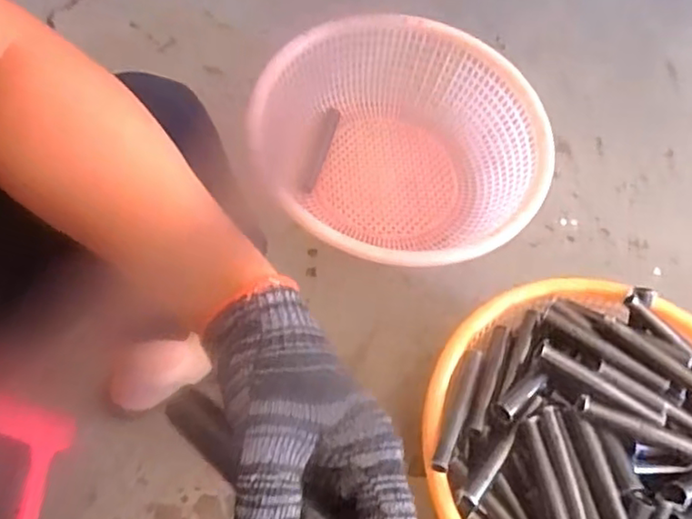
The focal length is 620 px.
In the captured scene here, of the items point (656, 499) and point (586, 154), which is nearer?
point (656, 499)

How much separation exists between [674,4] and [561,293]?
77.0 centimetres

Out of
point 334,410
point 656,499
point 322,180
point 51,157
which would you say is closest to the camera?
point 334,410

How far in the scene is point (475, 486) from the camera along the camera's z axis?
24.74 inches

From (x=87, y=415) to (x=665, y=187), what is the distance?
891mm

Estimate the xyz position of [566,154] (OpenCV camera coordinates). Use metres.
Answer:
(0.347, -0.165, 0.998)

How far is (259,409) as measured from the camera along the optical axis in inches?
9.93

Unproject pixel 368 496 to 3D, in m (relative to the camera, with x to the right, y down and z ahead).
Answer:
(0.009, 0.096, 0.254)

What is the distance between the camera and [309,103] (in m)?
0.940

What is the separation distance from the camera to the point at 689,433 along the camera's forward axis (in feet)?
2.302

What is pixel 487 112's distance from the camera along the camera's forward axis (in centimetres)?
94.6

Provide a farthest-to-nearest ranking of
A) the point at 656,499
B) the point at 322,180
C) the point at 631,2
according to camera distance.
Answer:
the point at 631,2, the point at 322,180, the point at 656,499

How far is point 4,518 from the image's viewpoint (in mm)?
638

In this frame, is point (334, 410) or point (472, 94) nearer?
point (334, 410)

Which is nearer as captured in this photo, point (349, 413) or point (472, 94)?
point (349, 413)

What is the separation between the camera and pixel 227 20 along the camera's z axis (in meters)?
1.077

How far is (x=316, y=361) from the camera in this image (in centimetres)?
27.3

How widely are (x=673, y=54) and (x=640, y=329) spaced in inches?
24.93

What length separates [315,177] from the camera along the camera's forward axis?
3.046 feet

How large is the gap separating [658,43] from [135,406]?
1.069 metres

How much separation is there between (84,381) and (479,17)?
0.897 meters

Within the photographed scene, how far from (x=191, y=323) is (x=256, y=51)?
2.824 feet

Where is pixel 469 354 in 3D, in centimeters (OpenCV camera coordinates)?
(14.2, 11.0, 72.5)
